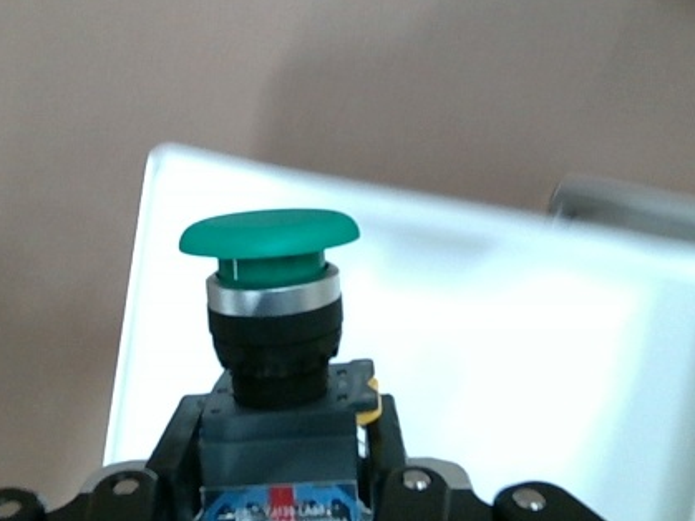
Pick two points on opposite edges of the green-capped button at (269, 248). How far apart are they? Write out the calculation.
True span ≈ 3.1 cm
Edges: (205, 255), (354, 240)
Span in the image = sqrt((354 - 205)^2 + (255 - 240)^2) = 150 px
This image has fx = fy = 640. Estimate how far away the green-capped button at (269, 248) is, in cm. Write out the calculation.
Depth = focal length * true span / span in the image = 640 * 3.1 / 150 = 13.2 cm
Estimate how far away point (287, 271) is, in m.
0.133
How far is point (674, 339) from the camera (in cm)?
29.5
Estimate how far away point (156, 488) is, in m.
0.116
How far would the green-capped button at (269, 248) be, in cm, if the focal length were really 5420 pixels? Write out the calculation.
Depth = focal length * true span / span in the image = 5420 * 3.1 / 150 = 112.0 cm
